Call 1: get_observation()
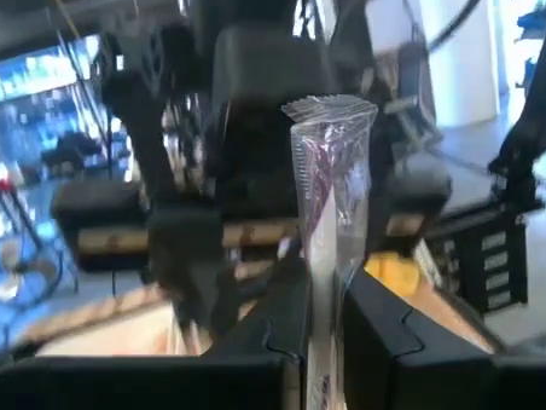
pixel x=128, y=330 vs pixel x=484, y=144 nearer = pixel x=128, y=330
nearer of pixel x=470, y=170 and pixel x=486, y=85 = pixel x=470, y=170
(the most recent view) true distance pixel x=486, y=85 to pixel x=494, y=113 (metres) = 0.32
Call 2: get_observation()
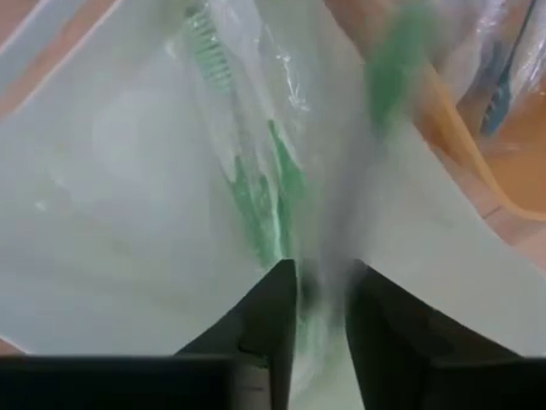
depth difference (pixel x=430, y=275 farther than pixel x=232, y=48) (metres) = 0.06
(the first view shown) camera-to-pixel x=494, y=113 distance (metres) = 3.98
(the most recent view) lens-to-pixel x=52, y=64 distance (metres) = 0.16
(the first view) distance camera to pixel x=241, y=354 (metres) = 0.06
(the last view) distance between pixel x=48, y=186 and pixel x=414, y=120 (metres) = 0.17
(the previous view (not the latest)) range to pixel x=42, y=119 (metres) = 4.07
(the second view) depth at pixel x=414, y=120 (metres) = 0.19
